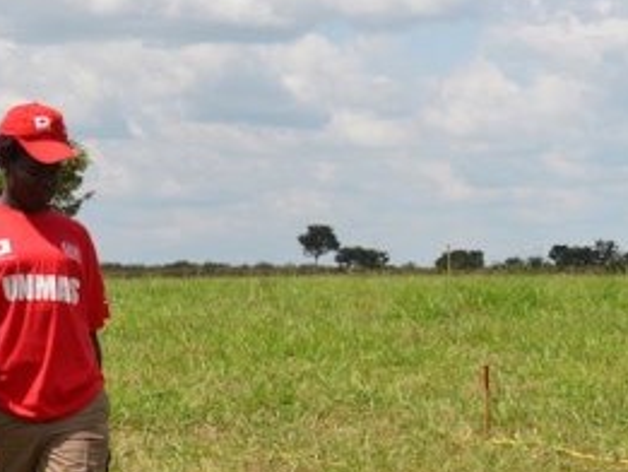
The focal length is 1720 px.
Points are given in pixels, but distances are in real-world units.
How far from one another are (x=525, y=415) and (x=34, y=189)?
739cm

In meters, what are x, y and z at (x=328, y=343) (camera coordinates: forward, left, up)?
(18.76, -0.16, -1.17)

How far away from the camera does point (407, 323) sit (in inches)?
842

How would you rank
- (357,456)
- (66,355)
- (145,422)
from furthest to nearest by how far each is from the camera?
1. (145,422)
2. (357,456)
3. (66,355)

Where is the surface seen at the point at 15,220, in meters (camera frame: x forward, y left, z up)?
(5.93, 1.01, 0.05)

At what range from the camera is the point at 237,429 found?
13.0 meters

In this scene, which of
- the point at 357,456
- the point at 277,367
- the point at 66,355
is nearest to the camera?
the point at 66,355

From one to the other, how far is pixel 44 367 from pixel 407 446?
5.91 metres

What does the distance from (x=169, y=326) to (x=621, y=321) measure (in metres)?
5.82

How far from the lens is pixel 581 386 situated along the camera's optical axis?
14290mm

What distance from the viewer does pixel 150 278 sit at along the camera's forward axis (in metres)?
41.7

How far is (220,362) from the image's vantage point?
703 inches

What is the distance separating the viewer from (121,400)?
1473 cm

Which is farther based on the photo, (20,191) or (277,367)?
(277,367)

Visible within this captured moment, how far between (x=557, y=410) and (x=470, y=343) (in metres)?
6.13

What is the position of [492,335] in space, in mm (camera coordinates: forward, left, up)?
(19496, -2024, -1134)

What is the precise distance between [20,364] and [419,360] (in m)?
11.6

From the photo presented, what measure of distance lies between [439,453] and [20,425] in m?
5.53

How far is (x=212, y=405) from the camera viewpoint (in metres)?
14.3

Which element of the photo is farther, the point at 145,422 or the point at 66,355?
the point at 145,422

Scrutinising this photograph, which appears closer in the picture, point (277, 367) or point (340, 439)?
point (340, 439)

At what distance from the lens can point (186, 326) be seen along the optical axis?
72.7 feet

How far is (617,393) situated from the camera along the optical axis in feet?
44.9
